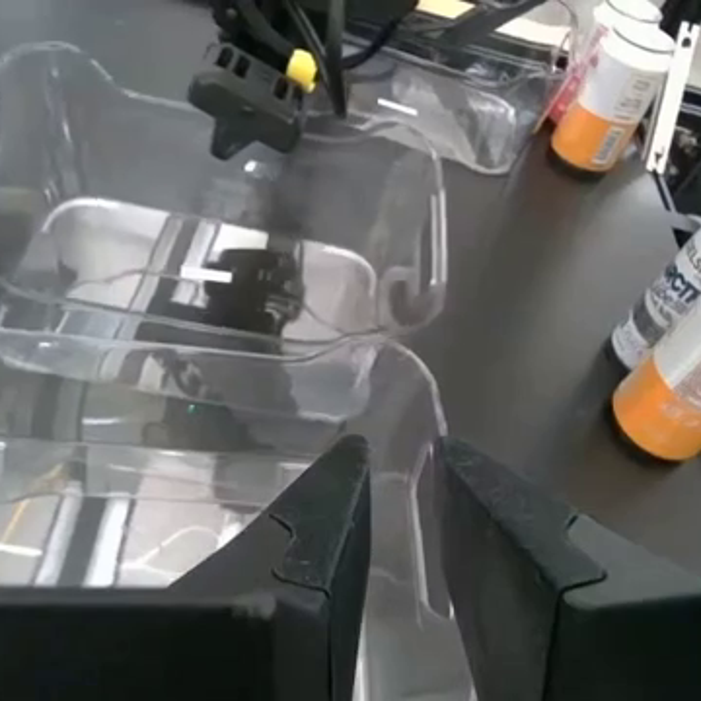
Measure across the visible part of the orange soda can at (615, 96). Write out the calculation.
True span ~ 6.1 cm
Endpoints: (584, 81), (645, 111)
Apparent span = sqrt((645 - 584)**2 + (111 - 81)**2) = 68 px
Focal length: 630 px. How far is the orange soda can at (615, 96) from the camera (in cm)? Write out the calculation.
Distance from the camera = focal length * true span / apparent span = 630 * 6.1 / 68 = 56.5 cm
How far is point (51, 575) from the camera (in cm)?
28.3
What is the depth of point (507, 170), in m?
0.58
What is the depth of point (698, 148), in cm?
75.5
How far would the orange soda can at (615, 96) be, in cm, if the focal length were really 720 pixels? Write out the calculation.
Distance from the camera = focal length * true span / apparent span = 720 * 6.1 / 68 = 64.6 cm
